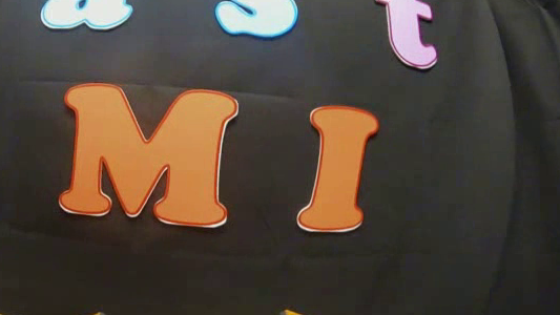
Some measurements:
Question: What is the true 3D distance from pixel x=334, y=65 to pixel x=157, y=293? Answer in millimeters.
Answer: About 688 millimeters apart.

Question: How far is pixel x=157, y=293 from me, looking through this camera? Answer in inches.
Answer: I'd estimate 24.8 inches.

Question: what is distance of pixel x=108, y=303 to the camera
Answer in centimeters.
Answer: Depth: 60.1 centimeters.

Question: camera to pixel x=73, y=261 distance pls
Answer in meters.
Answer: 0.575 meters or so.

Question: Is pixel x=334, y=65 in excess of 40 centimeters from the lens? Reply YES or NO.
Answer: YES

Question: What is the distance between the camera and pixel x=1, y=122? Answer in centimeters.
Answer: Depth: 52.5 centimeters.

